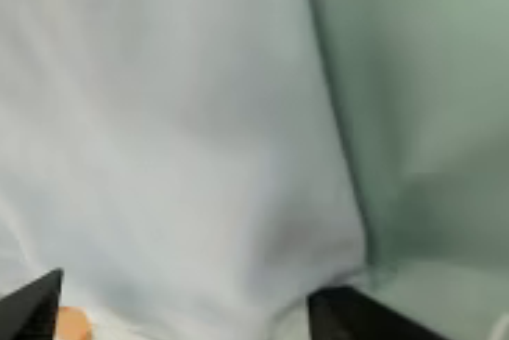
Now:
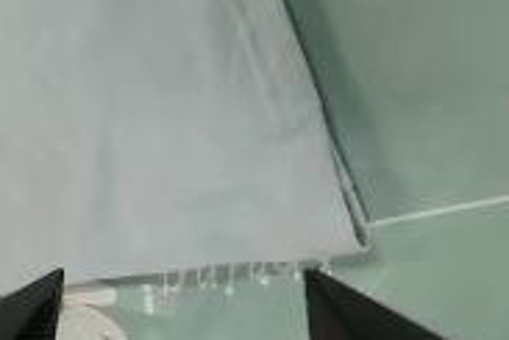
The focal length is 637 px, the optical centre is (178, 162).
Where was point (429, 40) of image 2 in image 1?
out of view
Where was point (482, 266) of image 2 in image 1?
out of view
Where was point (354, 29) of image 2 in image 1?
out of view
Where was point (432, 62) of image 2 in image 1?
out of view
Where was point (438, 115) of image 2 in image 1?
out of view
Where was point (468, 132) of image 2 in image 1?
out of view
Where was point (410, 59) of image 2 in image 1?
out of view
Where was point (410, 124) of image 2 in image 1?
out of view
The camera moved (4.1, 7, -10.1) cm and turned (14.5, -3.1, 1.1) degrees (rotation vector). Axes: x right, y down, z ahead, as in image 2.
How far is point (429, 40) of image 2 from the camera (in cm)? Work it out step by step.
In image 1: out of view, so can't triangulate
Depth: about 19.1 cm
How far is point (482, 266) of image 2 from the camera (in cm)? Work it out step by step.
In image 1: out of view, so can't triangulate
Depth: about 20.8 cm
